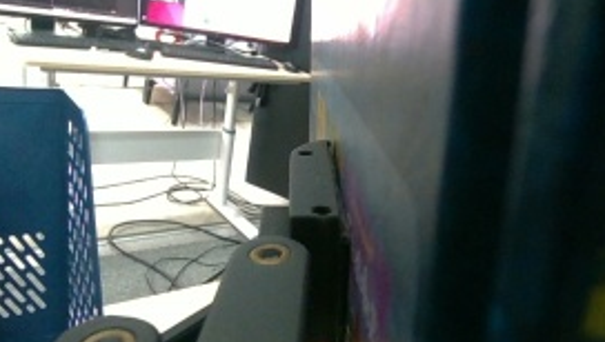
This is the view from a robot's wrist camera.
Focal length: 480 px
Estimate depth: the spot at [70, 292]. (in m)
Approximately 0.47 m.

Depth ordering question: the spot at [38, 194] in front of the spot at [150, 69] relative to the camera? Return a boolean.
True

Depth estimate for the spot at [45, 29], please. (in m)
1.75 m.

Say the depth of the spot at [236, 105]. (in m)
Close to 2.18 m.

camera to the spot at [225, 172] distance pls
(in m)
I'd estimate 2.28 m.

What's the as-the-crow-flies distance from the spot at [221, 254] to the spot at [225, 172]? (in m)
It's about 0.44 m.

